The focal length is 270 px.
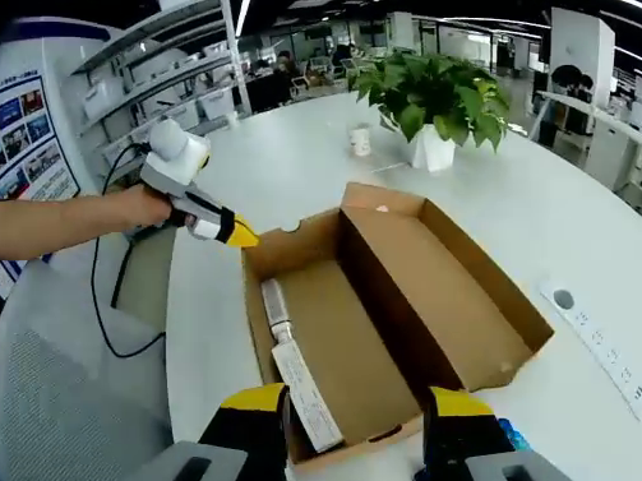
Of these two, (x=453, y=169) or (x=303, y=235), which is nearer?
(x=303, y=235)

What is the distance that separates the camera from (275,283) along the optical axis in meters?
0.38

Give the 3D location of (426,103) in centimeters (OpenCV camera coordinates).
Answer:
(20.8, -29.0, 47.9)

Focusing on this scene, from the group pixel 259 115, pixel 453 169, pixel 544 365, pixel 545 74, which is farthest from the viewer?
pixel 545 74

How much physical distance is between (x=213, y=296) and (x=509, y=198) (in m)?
0.63

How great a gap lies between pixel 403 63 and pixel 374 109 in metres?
0.77

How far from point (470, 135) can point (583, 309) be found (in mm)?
711

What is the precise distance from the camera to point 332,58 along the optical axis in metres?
4.72

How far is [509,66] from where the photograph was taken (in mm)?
3764

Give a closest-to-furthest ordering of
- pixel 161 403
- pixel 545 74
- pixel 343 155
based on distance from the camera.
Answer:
pixel 161 403 → pixel 343 155 → pixel 545 74

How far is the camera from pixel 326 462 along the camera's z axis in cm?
16.6

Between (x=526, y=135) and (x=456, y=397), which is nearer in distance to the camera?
(x=456, y=397)

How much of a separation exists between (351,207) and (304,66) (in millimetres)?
5706

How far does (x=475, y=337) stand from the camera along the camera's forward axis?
0.23 metres

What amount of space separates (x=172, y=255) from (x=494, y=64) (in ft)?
21.12

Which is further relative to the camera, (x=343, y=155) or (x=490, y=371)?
(x=343, y=155)

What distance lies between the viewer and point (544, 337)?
0.22 m

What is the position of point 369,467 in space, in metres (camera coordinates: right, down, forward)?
(0.041, 0.230, 0.200)

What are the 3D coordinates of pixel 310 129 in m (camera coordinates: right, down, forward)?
(-0.050, -0.442, 1.012)

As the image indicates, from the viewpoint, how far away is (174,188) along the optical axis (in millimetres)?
269

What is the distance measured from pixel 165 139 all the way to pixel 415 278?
1.035ft

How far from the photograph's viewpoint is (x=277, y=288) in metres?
0.37

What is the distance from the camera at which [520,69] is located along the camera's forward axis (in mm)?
3598
